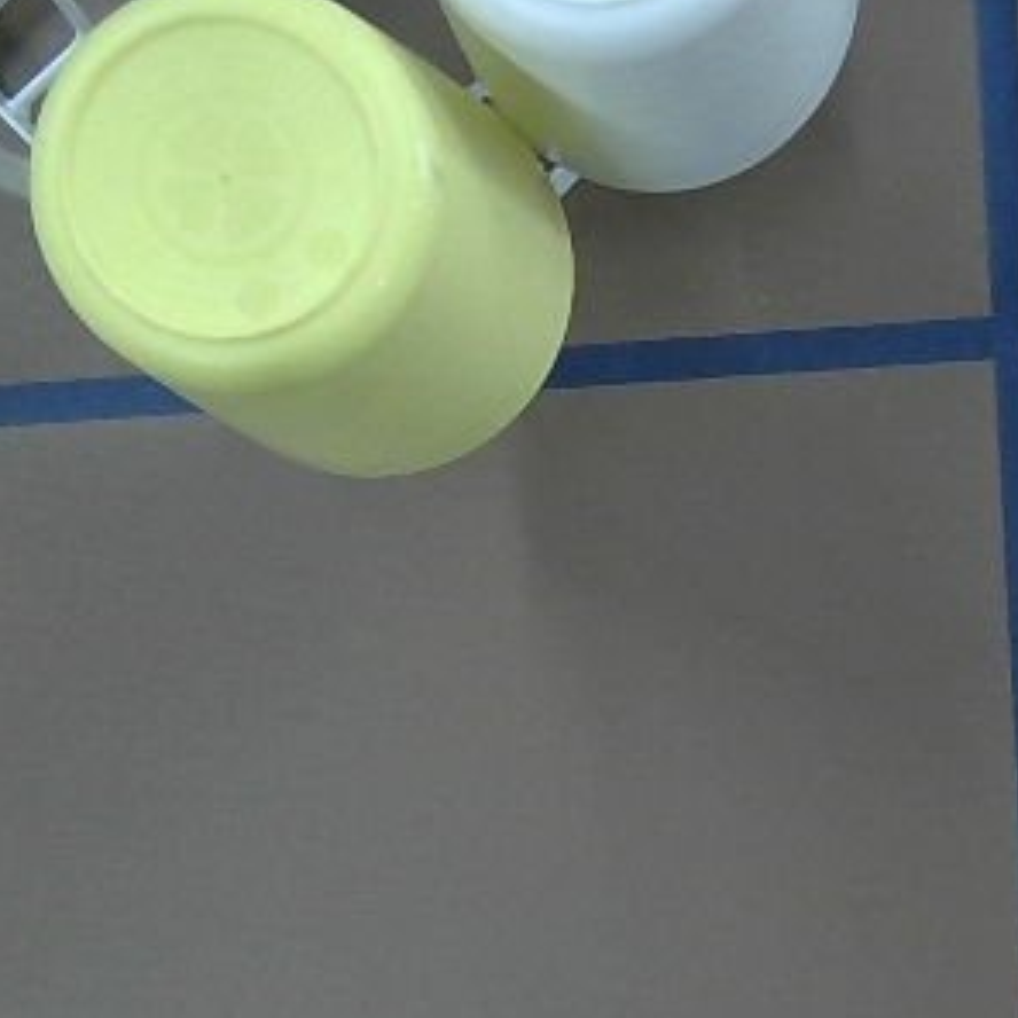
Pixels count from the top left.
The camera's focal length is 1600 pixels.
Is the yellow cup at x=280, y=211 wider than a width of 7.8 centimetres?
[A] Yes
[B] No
[B]
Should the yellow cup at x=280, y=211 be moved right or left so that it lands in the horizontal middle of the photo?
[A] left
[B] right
[B]
